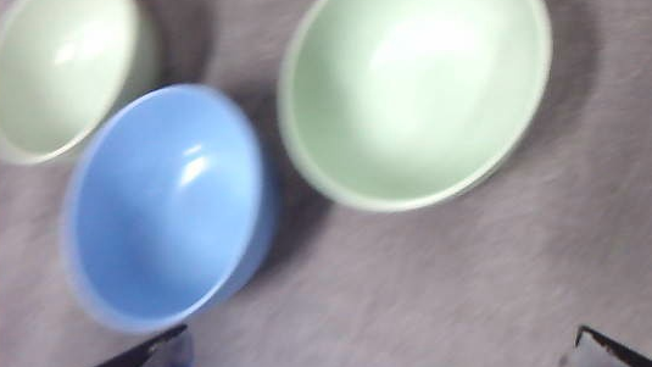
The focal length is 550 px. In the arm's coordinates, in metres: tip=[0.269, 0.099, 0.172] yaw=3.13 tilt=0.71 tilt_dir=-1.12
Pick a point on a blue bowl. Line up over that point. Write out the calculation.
Blue bowl: at (167, 201)
Where the gripper would land: (495, 358)
Error right in the image ≈ -0.213 m
Error up in the image ≈ 0.103 m
Image right, in the arm's axes = (cos(yaw), sin(yaw)) = (cos(3.13), sin(3.13)) = (-1.000, 0.012)
Image up, in the arm's axes = (-sin(yaw), cos(yaw)) = (-0.012, -1.000)
Move = error right × image right + error up × image up = -0.213 × (-1.000, 0.012) + 0.103 × (-0.012, -1.000) = (0.212, -0.106) m
New position = tip + move = (0.269, 0.099) + (0.212, -0.106) = (0.481, -0.007) m
Distance to move = √(0.212² + (-0.106)²) = 0.237 m
Lined up to begin with (within 0.02 m)? 0.237 ≥ 0.02, so no
